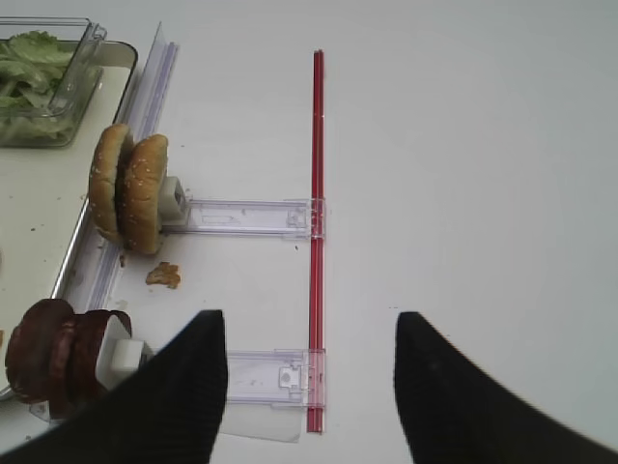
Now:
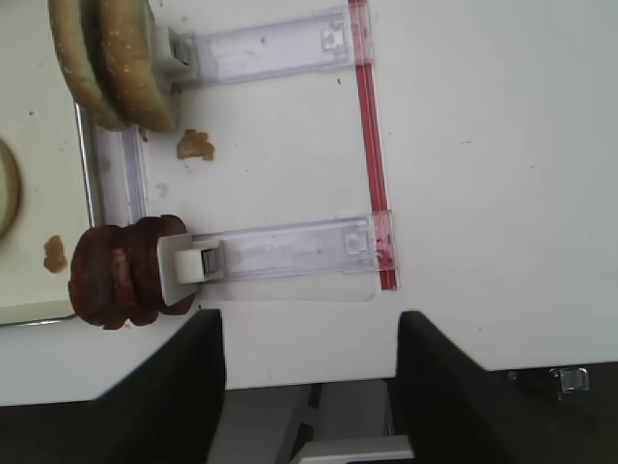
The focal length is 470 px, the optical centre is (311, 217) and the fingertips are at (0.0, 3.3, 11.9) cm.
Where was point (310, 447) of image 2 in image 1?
out of view
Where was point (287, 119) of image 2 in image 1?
[249, 267]
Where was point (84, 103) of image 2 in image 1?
[96, 199]
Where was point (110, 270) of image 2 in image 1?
[54, 337]
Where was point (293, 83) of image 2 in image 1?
[259, 242]
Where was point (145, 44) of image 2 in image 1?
[159, 175]
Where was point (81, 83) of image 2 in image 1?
[103, 182]
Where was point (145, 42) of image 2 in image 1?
[160, 174]
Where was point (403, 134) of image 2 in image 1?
[342, 293]
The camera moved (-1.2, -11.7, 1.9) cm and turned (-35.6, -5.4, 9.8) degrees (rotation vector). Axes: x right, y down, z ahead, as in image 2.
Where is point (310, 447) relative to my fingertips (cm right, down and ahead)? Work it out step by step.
Match in image 1: out of view, so can't triangulate
Depth by eye ~ 31.0 cm
Right of the camera ~ -0.1 cm
Down from the camera ~ 15.0 cm
Offset = (right, down, depth) - fingertips = (-0.1, 15.0, 31.0) - (0.0, 3.3, 11.9) = (-0.1, 11.7, 19.1) cm
If I closed now, would that point be between the fingertips? no
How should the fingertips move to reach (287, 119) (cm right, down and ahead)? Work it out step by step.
Match in image 1: (249, 267)
Lens distortion: small
Corrected for the turn = (249, 267) rotated by (35.6, 5.4, -9.8) degrees = (272, -39)
Disparity in y = -39 - 119 = -158 px
Pixels from centre = -39 - 217 = -256 px
Depth = (focal length * move down - pixels from centre * move ahead) / disparity = (470 * (-11.7) - (-256) * 1.9) / (-158) = (-5499 - (-486.4)) / (-158) = -5012.6 / (-158) = 31.7 cm
Right of the camera = (x - centre x) * depth / focal length = (287 - 311) * 31.7 / 470 = -1.6 cm
Down from the camera = (y - centre y) * depth / focal length = (119 - 217) * 31.7 / 470 = -6.6 cm
Offset = (right, down, depth) - fingertips = (-1.6, -6.6, 31.7) - (0.0, 3.3, 11.9) = (-1.6, -9.9, 19.8) cm
If I closed now, would that point be between the fingertips? no
